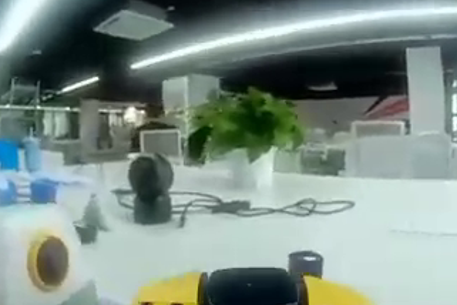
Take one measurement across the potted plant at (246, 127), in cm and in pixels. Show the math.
Physical span ≈ 25.7 cm
Endpoints: (226, 162), (267, 93)
Span in the image = √((267 - 226)² + (162 - 93)²) = 80 px
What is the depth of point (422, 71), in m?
4.155
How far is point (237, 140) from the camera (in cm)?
87.2
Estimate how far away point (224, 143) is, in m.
0.872
